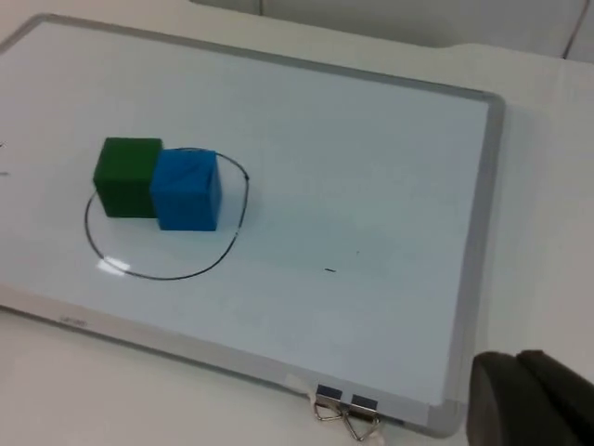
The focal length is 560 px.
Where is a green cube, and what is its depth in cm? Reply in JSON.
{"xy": [126, 163], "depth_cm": 46.6}
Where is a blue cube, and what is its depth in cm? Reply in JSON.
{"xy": [187, 181], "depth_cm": 45.0}
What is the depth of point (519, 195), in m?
0.520
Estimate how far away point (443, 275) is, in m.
0.456
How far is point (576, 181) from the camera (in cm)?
53.2
